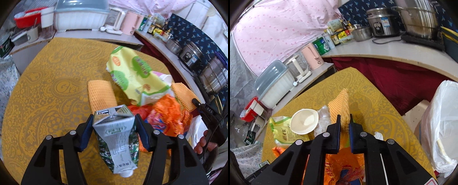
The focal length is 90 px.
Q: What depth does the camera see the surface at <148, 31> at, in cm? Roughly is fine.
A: About 81 centimeters from the camera.
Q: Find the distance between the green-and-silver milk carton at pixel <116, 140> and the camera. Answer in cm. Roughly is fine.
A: 9 centimeters, roughly.
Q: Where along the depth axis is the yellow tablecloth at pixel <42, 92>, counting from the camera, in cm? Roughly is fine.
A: Approximately 18 centimeters.
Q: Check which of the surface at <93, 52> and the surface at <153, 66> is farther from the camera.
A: The more distant is the surface at <153, 66>.
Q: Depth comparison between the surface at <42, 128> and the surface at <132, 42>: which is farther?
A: The surface at <132, 42> is the more distant one.
